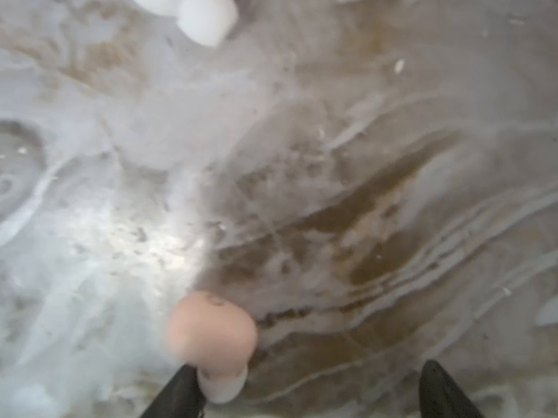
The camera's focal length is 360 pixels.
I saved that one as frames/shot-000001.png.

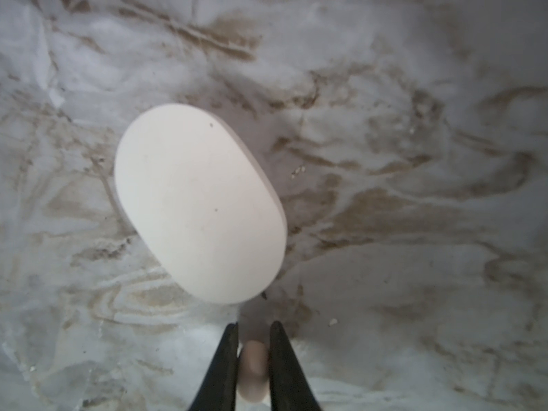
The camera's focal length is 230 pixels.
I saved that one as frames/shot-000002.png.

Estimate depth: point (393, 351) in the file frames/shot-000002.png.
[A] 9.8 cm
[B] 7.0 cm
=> [A]
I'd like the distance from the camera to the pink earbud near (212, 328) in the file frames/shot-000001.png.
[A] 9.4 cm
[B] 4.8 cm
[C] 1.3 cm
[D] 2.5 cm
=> [A]
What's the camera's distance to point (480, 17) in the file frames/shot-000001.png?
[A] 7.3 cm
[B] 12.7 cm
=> [A]
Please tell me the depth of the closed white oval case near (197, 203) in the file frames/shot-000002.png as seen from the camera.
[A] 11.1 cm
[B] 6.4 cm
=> [B]
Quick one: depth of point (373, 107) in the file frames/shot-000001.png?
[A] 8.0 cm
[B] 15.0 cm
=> [A]
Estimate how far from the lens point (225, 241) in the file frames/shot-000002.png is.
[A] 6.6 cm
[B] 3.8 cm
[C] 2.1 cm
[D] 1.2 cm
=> [A]
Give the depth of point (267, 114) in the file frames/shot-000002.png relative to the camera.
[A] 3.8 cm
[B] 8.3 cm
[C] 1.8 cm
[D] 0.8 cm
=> [B]
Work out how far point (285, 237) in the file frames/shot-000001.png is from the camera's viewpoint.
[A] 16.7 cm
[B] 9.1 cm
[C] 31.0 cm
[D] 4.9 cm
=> [B]
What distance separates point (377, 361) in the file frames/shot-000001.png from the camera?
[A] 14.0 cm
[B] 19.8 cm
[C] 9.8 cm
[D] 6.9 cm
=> [C]
